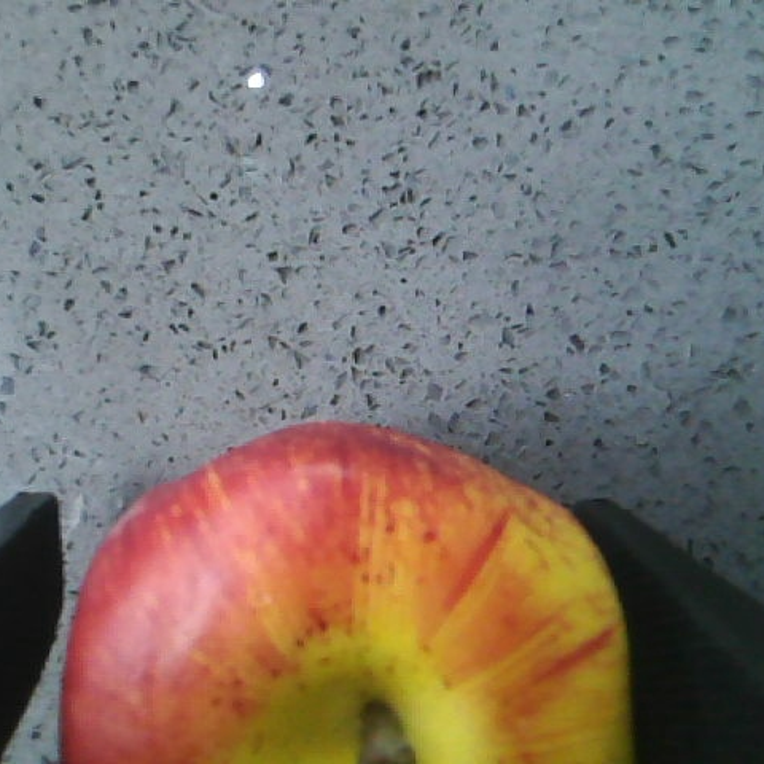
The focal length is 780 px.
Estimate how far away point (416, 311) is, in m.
0.15
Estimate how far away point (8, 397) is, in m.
0.15
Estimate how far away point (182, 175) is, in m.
0.15
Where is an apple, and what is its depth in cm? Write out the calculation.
Pixel: (341, 596)
Opposite edges: (81, 592), (615, 592)
Span in pixels = 615 - 81 = 534 px
Real span ≈ 6.1 cm
Depth = focal length * real span / span in pixels = 780 * 6.1 / 534 = 8.9 cm
